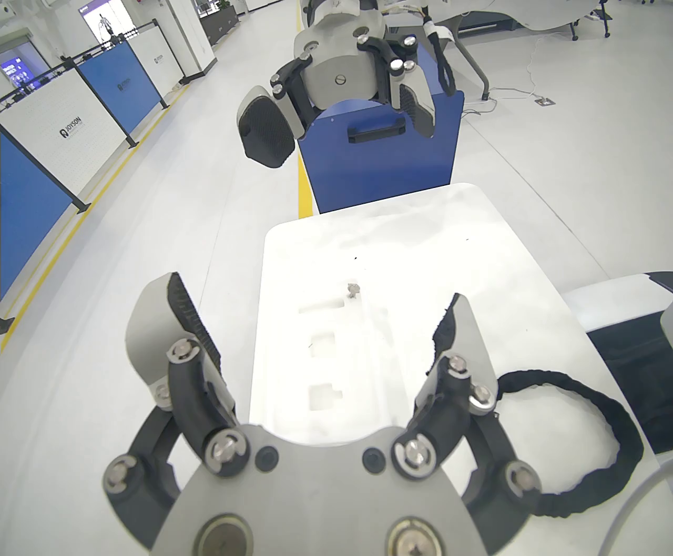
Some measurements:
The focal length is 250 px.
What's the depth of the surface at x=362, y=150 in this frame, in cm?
Depth: 66 cm.
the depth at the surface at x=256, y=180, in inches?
Around 83 in.
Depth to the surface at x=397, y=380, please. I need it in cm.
43 cm.
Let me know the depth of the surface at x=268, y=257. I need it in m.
I'd say 0.68 m.
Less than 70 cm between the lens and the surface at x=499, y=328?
yep
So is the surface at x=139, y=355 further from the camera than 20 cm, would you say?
nope
